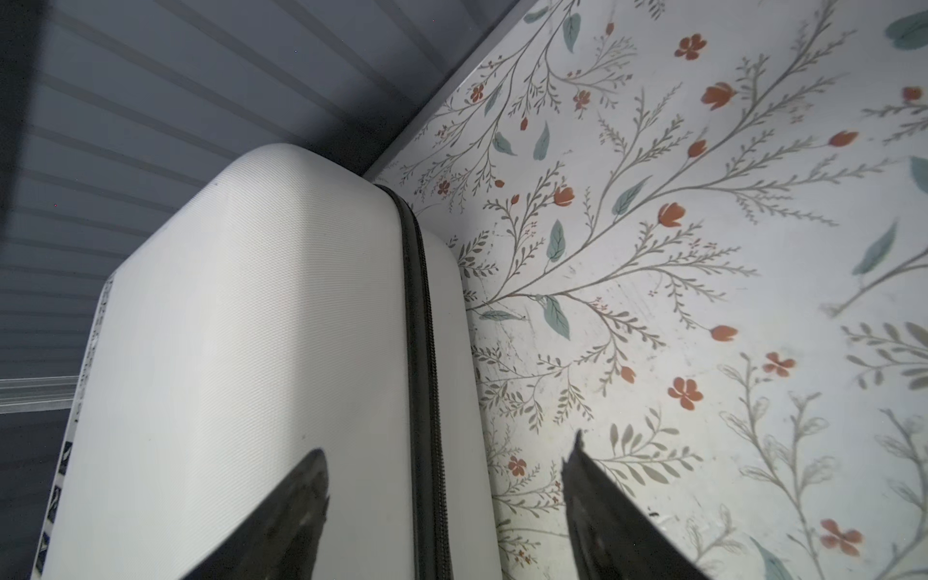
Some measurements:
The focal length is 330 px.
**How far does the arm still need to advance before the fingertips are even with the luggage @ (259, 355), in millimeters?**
50 millimeters.

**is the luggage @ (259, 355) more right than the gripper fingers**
No.

